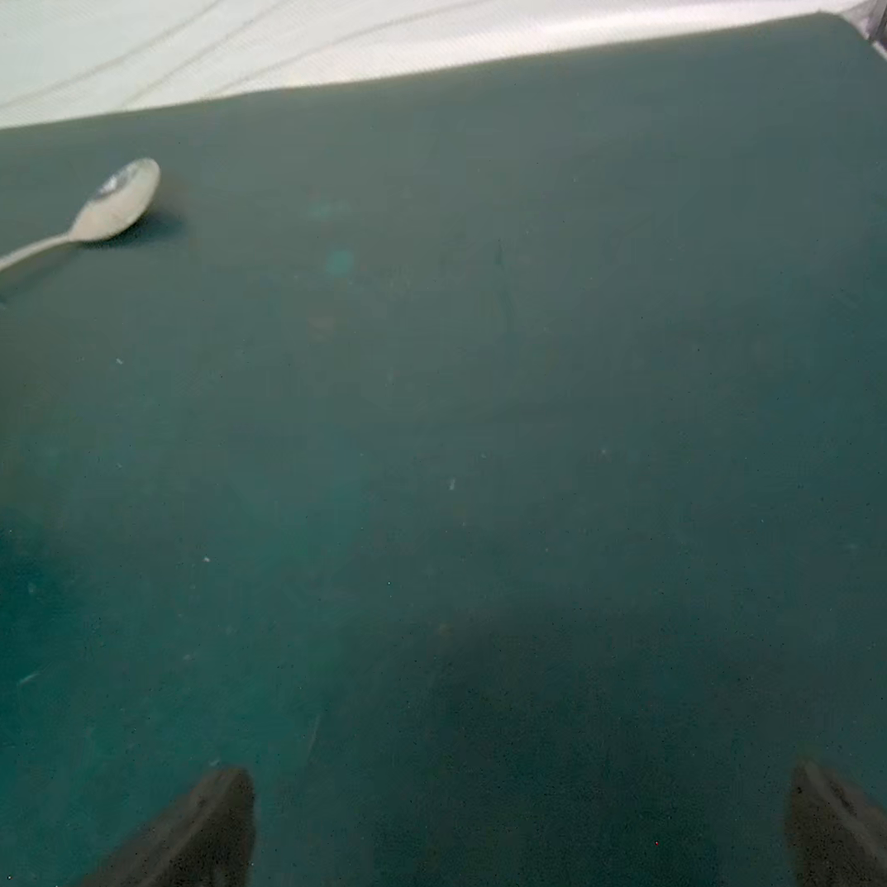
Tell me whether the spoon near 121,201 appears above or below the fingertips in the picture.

In the picture, the spoon near 121,201 is above the fingertips.

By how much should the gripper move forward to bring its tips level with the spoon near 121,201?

Still 24.1 centimetres.

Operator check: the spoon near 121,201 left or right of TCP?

Left, no doubt.

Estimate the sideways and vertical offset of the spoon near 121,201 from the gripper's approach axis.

Move 19.1 centimetres left and 8.4 centimetres up.

